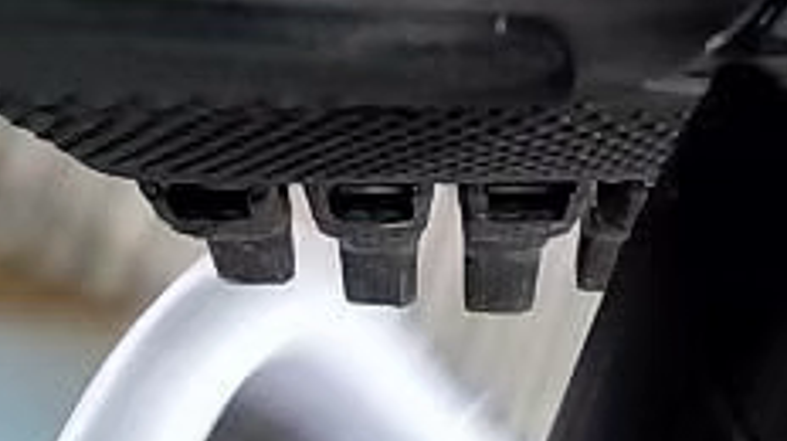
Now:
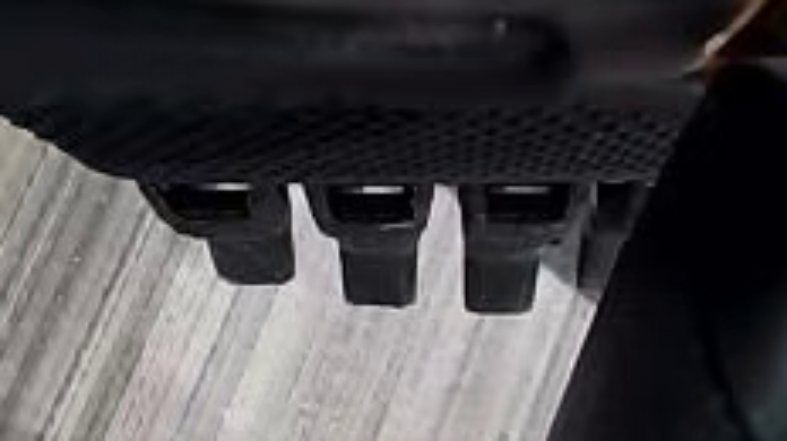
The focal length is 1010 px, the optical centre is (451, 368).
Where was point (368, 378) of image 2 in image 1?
out of view
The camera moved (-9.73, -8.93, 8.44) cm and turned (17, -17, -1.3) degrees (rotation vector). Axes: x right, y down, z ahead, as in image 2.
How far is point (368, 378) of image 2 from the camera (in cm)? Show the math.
Same point in image 1: out of view, so can't triangulate
Estimated depth ≈ 65.2 cm
